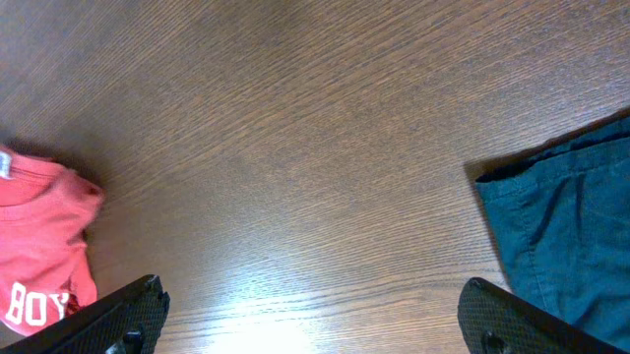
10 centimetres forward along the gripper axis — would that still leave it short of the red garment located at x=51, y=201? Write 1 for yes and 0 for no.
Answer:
1
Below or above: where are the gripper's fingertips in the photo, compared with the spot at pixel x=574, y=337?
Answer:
above
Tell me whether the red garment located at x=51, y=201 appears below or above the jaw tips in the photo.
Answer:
above
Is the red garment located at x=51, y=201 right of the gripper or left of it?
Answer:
left
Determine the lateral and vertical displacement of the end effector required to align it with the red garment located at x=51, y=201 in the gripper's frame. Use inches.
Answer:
10.7 inches left, then 3.5 inches down
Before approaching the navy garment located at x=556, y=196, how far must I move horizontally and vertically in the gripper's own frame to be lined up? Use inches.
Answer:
5.9 inches right, then 0.8 inches down
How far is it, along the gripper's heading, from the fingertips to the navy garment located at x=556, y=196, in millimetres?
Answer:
102 millimetres
